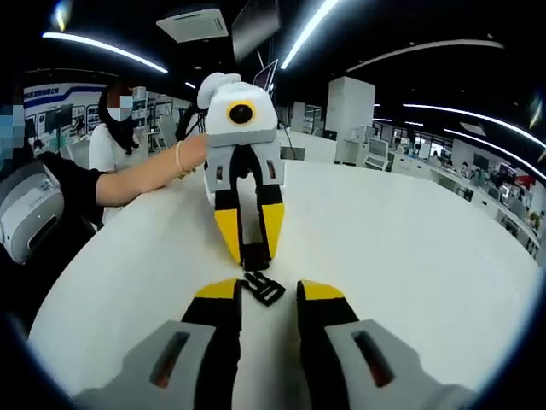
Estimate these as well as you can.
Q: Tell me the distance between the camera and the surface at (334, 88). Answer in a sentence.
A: The surface at (334, 88) is at a depth of 173.0 inches.
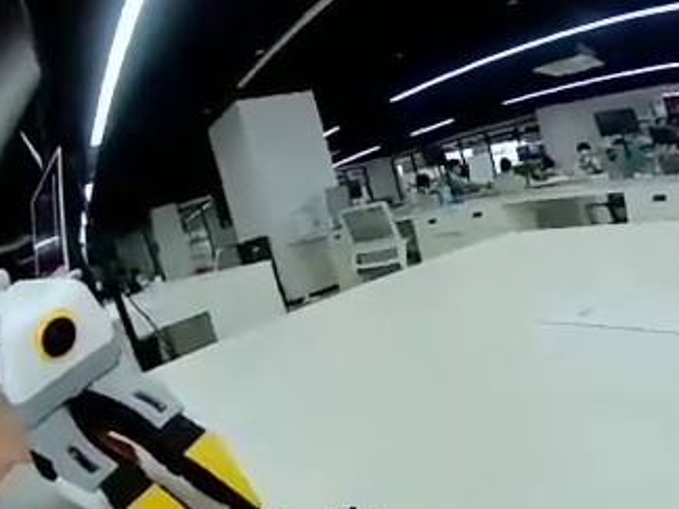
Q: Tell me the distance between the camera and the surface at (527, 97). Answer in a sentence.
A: The surface at (527, 97) is at a depth of 198.6 inches.
